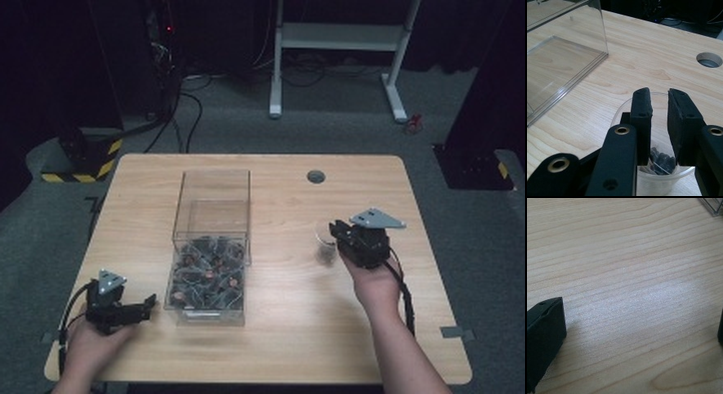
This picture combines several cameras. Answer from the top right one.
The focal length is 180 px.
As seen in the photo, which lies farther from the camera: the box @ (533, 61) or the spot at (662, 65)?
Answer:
The spot at (662, 65).
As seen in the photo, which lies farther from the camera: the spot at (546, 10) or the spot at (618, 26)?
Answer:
The spot at (618, 26).
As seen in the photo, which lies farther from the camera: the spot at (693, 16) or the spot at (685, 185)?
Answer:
The spot at (693, 16).
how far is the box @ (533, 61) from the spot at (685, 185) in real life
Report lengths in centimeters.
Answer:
Roughly 22.4 cm.
